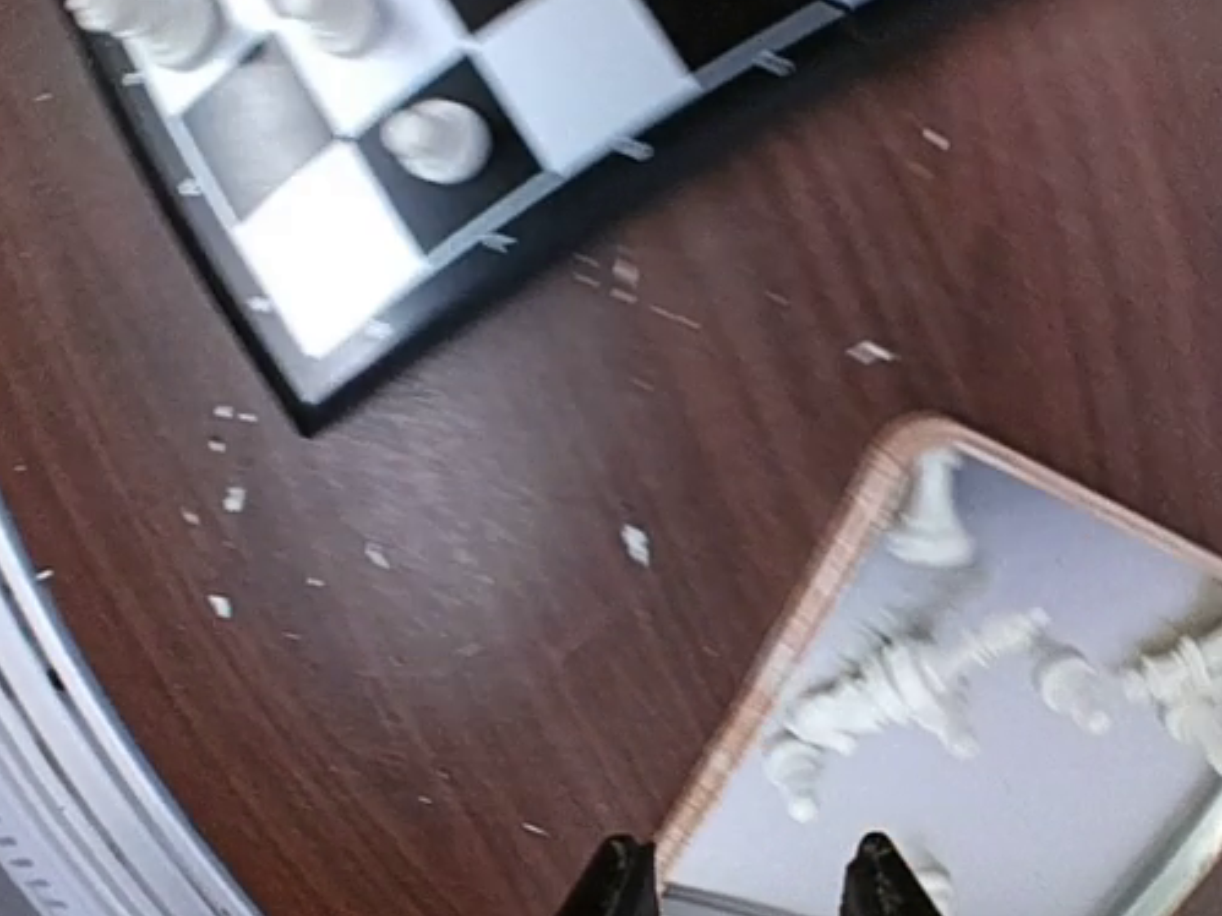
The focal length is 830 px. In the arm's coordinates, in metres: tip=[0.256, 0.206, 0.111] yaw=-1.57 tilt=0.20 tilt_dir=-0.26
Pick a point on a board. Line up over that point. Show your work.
Board: pixel (554, 28)
Going straight down, the gripper lands at: (721, 567)
Offset right in the image ~ -0.031 m
Offset up in the image ~ 0.117 m
Image right, in the arm's axes = (cos(yaw), sin(yaw)) = (cos(-1.57), sin(-1.57)) = (0.001, -1.000)
Image up, in the arm's axes = (-sin(yaw), cos(yaw)) = (1.000, 0.001)
Move = offset right * image right + offset up * image up = -0.031 * (0.001, -1.000) + 0.117 * (1.000, 0.001) = (0.117, 0.031) m
Goal = tip + move = (0.256, 0.206) + (0.117, 0.031) = (0.373, 0.237) m
Length of the move = sqrt(0.117**2 + 0.031**2) = 0.121 m
Lined up before the move (within 0.02 m)? 0.121 >= 0.02, so no
